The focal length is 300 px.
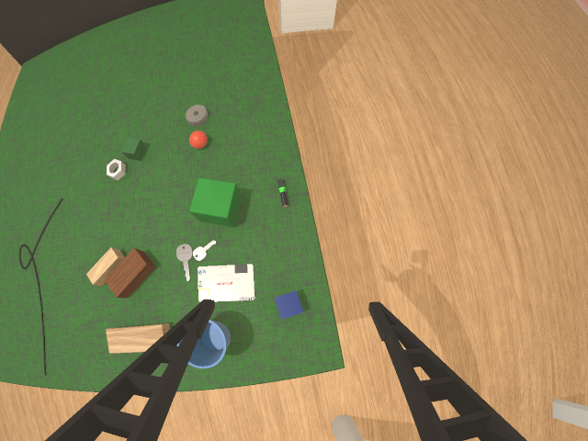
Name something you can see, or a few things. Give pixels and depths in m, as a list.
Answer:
- battery (283,193): 0.466 m
- block (288,305): 0.403 m
- key (202,251): 0.449 m
- card (226,283): 0.440 m
- cup (210,345): 0.412 m

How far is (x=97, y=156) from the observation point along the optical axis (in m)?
0.496

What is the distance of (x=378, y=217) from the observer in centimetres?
123.5

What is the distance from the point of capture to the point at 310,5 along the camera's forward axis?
1333 mm

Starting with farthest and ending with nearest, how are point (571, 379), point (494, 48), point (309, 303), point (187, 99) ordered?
point (494, 48) → point (571, 379) → point (187, 99) → point (309, 303)

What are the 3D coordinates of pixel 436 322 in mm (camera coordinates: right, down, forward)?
(592, 424, 1120)

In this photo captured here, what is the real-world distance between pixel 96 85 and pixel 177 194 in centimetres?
37.3

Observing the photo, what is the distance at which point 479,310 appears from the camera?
44.48 inches

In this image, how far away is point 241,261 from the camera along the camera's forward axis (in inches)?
17.69

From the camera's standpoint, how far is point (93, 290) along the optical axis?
43.2 cm

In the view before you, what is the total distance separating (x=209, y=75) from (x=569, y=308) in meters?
1.898

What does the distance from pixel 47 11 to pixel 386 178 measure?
137.8cm

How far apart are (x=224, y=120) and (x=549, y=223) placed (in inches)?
65.92

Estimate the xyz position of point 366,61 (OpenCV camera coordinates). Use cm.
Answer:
(39.0, -86.1, 146.2)

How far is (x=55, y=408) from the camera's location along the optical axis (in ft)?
3.191

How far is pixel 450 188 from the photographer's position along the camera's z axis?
1.273m

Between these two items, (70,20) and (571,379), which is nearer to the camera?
(70,20)

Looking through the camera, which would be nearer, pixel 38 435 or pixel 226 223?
pixel 226 223
